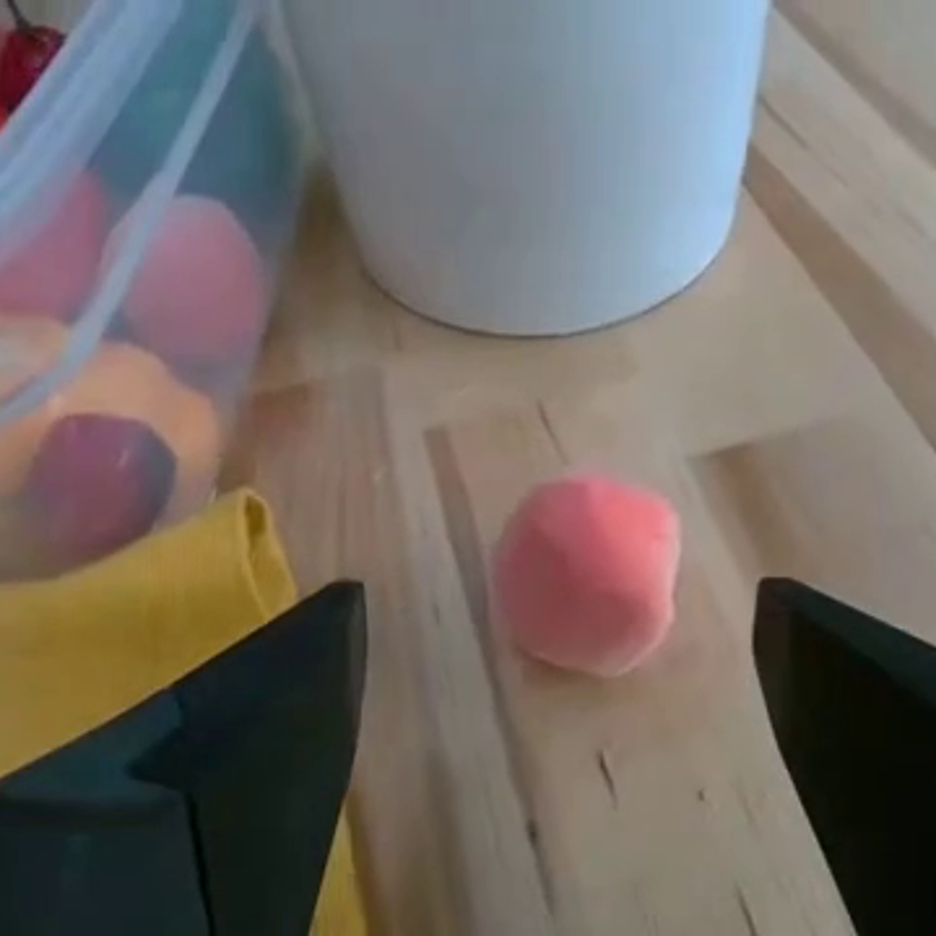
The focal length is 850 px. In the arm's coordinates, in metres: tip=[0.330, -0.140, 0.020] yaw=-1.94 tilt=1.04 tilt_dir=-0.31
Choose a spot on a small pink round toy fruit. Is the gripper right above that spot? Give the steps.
Small pink round toy fruit: at (588, 544)
Spot straight below the gripper: (579, 709)
Error right in the image ≈ 0.003 m
Error up in the image ≈ 0.016 m
Image right, in the arm's axes = (cos(yaw), sin(yaw)) = (cos(-1.94), sin(-1.94)) = (-0.361, -0.933)
Image up, in the arm's axes = (-sin(yaw), cos(yaw)) = (0.933, -0.361)
Move = error right × image right + error up × image up = 0.003 × (-0.361, -0.933) + 0.016 × (0.933, -0.361) = (0.014, -0.009) m
Goal = tip + move = (0.330, -0.140) + (0.014, -0.009) = (0.344, -0.149) m
Length of the move = √(0.014² + (-0.009)²) = 0.017 m
Lined up (within 0.02 m)? 0.017 < 0.02, so yes
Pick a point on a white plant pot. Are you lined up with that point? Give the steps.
White plant pot: at (536, 120)
Spot straight below the gripper: (579, 709)
Error right in the image ≈ -0.001 m
Error up in the image ≈ 0.080 m
Image right, in the arm's axes = (cos(yaw), sin(yaw)) = (cos(-1.94), sin(-1.94)) = (-0.361, -0.933)
Image up, in the arm's axes = (-sin(yaw), cos(yaw)) = (0.933, -0.361)
Move = error right × image right + error up × image up = -0.001 × (-0.361, -0.933) + 0.080 × (0.933, -0.361) = (0.075, -0.028) m
Goal = tip + move = (0.330, -0.140) + (0.075, -0.028) = (0.405, -0.168) m
Length of the move = √(0.075² + (-0.028)²) = 0.080 m
Lined up (within 0.02 m)? 0.080 ≥ 0.02, so no
